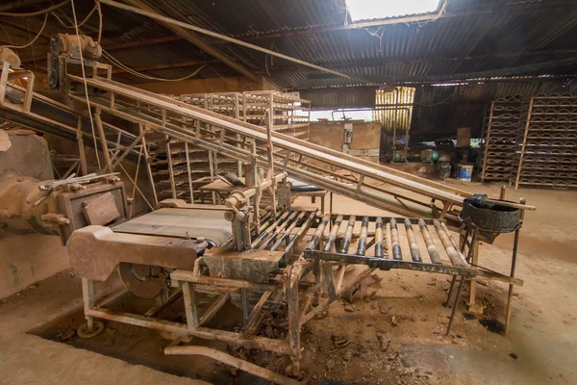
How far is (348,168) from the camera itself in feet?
11.6

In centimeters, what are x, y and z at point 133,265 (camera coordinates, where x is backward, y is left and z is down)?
(-294, 166, 78)

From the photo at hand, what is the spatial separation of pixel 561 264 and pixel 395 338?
12.1 feet

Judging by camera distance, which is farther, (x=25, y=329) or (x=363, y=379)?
(x=25, y=329)

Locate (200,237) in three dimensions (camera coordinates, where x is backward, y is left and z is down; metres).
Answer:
(-2.68, 0.86, 0.43)

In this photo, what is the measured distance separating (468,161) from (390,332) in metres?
11.3

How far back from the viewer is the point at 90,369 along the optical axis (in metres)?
2.56

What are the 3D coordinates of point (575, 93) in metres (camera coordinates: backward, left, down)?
(-8.89, -9.27, -3.18)

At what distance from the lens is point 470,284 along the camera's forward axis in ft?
11.7

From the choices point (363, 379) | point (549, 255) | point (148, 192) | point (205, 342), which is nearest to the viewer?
point (363, 379)

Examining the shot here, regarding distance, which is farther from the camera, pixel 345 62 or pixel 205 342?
pixel 345 62

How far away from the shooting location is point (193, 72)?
8219mm

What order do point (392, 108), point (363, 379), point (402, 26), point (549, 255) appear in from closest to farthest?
point (363, 379)
point (549, 255)
point (402, 26)
point (392, 108)

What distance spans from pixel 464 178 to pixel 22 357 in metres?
12.5

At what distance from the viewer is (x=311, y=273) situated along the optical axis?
4332 millimetres

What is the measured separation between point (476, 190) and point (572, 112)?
362cm

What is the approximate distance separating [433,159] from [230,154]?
1033 cm

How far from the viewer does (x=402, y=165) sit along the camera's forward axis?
37.9 feet

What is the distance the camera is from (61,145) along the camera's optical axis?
6.25 meters

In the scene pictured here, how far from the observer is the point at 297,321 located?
2330mm

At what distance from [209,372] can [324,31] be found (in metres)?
6.27

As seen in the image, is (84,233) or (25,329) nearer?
(84,233)

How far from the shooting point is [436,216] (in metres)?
3.53
